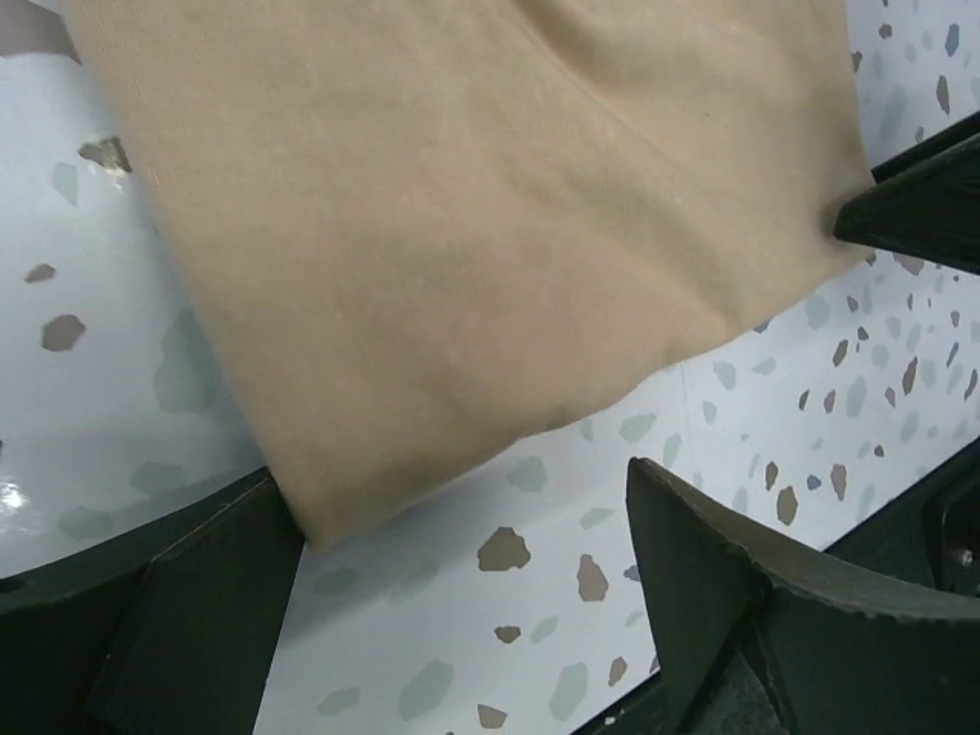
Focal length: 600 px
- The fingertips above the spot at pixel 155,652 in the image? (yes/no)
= yes
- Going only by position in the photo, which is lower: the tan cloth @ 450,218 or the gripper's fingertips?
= the gripper's fingertips
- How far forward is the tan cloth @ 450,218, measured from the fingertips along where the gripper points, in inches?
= 2.0
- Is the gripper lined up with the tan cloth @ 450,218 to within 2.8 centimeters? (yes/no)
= no
